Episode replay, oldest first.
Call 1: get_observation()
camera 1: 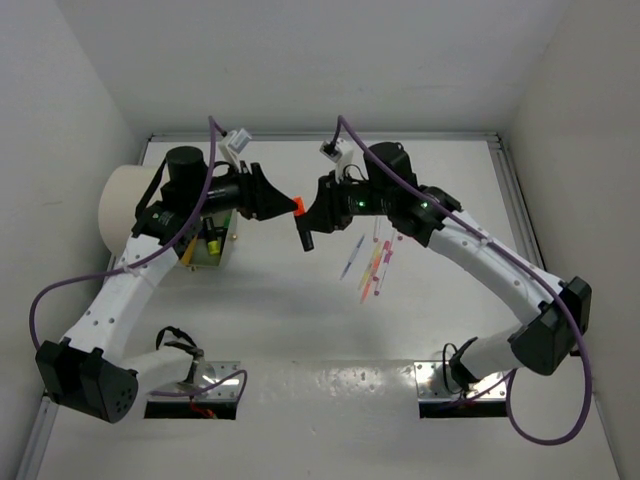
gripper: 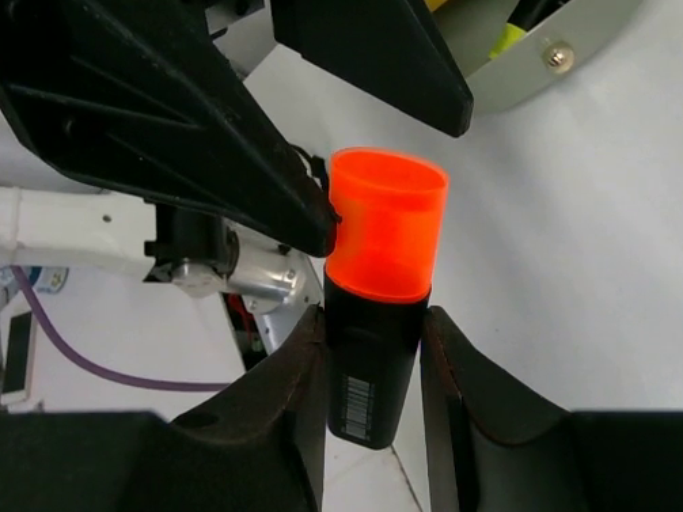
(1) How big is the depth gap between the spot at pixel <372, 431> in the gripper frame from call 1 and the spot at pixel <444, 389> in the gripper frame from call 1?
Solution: Just about 6.0 centimeters.
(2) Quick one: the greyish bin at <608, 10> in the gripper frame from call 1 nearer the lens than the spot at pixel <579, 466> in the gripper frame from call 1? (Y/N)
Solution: N.
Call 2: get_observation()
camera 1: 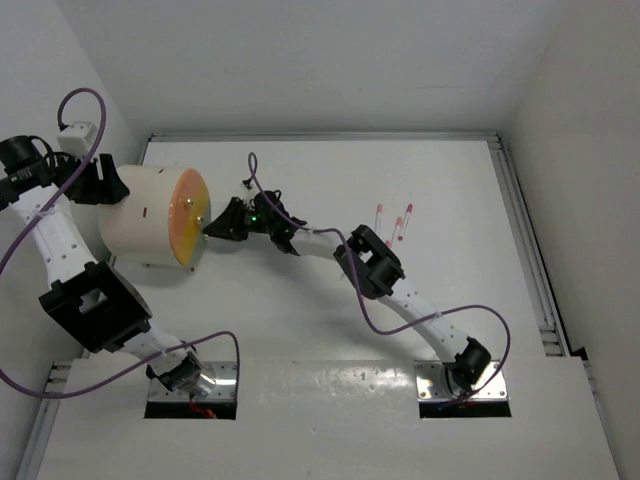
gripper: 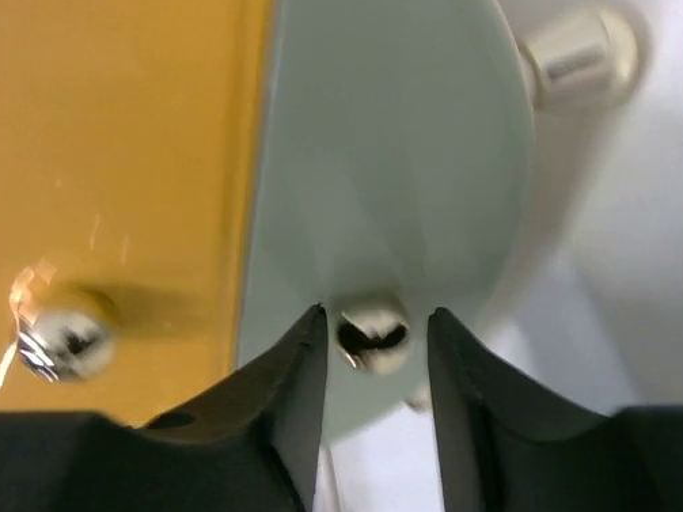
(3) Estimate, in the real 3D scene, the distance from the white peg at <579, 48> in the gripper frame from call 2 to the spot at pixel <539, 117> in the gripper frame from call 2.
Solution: Best guess: 4.7 centimeters.
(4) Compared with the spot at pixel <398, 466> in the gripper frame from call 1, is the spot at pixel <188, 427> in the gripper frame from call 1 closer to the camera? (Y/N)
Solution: Y.
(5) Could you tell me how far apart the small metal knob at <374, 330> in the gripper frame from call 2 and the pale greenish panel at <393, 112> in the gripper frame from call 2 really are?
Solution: Estimated: 6.3 centimeters.
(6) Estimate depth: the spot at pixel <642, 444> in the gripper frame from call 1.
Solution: The camera is 3.2 centimeters from the spot at pixel <642, 444> in the gripper frame from call 1.
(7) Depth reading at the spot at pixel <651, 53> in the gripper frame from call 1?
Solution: The depth is 40.0 centimeters.
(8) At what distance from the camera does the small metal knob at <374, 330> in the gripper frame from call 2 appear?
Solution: I'd say 15.0 centimeters.
